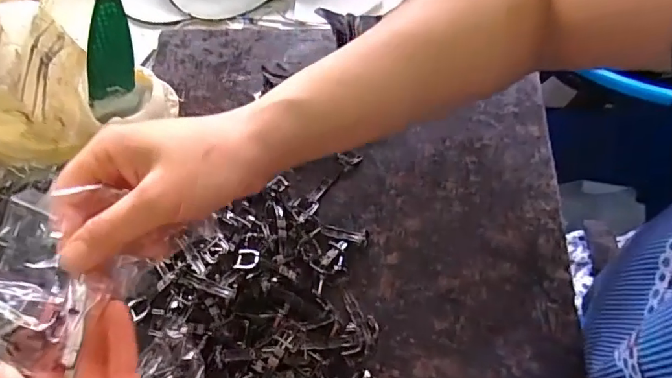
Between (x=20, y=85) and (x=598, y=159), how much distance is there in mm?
1033

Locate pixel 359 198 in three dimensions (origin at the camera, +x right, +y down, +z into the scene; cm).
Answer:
(1.8, 0.8, 40.2)

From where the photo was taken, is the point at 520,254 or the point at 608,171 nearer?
the point at 520,254

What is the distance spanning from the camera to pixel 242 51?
1.540 ft

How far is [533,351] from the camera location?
352 millimetres

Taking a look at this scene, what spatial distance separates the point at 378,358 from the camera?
0.35m

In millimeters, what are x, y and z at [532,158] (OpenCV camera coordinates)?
(156, -25, 420)

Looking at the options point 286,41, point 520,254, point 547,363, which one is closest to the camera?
point 547,363

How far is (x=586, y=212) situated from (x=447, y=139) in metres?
0.74

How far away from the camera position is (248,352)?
0.33 metres

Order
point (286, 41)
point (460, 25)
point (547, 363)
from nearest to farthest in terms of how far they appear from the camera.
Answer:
1. point (460, 25)
2. point (547, 363)
3. point (286, 41)

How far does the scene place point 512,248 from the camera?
38.6cm

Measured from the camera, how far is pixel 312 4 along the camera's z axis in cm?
51.6

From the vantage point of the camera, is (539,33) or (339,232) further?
(339,232)

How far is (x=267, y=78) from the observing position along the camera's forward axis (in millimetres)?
398

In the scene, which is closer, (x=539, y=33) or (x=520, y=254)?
(x=539, y=33)

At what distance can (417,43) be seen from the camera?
30.3 cm

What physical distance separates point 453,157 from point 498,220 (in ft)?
0.21

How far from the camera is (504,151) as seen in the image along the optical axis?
16.66 inches

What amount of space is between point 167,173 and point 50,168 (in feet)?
0.79

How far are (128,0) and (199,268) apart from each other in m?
0.35

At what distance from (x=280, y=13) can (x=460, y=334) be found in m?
0.35

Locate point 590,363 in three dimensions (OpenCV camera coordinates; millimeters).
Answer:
(167, 117, 350)
